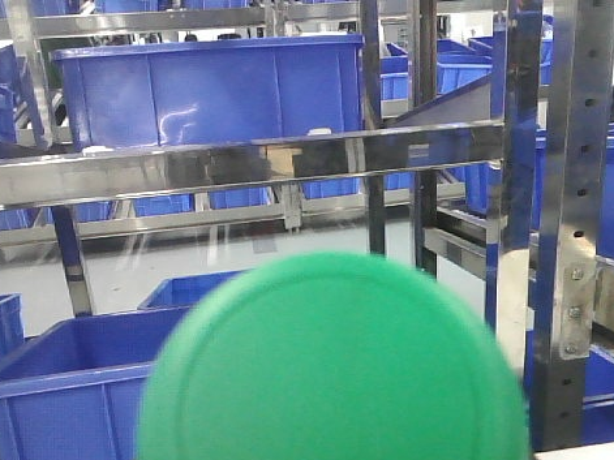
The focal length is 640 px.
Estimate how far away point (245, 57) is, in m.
1.00
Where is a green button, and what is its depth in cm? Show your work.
Pixel: (334, 446)
Opposite edges: (138, 439), (527, 439)
Apparent size = 527 - 138 = 389 px
Real size ≈ 4.3 cm
Depth = focal length · real size / apparent size = 640 · 4.3 / 389 = 7.1 cm
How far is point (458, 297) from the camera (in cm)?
7.7
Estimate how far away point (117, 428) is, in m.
0.71
